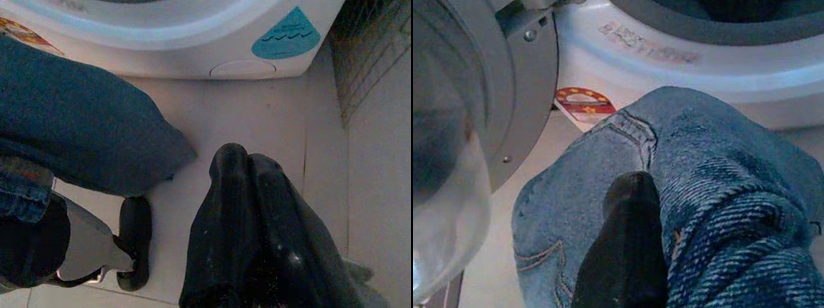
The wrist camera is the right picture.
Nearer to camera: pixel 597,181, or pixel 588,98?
Pixel 597,181
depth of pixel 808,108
Roughly 15.0 inches
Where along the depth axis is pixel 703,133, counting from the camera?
Roughly 3.8 inches
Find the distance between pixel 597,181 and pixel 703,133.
Roughly 1.9 inches
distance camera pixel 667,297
Roughly 2.3 inches
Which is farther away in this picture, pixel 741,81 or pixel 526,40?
Pixel 741,81
